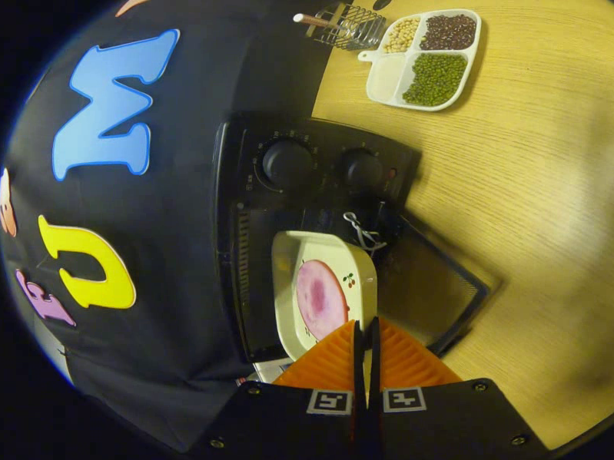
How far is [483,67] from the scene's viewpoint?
13.1cm

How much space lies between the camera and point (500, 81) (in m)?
0.121

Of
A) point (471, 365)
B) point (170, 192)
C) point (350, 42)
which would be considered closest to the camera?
point (471, 365)

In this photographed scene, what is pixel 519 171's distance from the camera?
129 mm

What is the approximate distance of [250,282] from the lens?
0.733 feet

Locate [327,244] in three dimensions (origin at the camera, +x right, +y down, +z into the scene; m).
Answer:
(0.014, 0.011, 0.166)

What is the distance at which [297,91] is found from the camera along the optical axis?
41.9 centimetres

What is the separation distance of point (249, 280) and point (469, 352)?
23.0 centimetres

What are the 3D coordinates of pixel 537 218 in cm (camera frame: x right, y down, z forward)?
(16.4, -0.8, 12.0)

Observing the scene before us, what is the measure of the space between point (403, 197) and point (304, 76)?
0.361 meters

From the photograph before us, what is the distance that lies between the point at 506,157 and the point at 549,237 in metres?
0.080

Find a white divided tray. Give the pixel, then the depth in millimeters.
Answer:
(424, 57), 172 millimeters

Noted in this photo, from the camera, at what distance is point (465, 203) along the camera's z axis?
181 millimetres

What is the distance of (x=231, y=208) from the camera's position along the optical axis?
0.570 feet

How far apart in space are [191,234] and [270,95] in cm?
36.7

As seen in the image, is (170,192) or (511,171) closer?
(511,171)

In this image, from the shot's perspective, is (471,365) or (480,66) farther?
(471,365)

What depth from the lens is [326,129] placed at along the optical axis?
0.548 feet

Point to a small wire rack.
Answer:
[346,25]
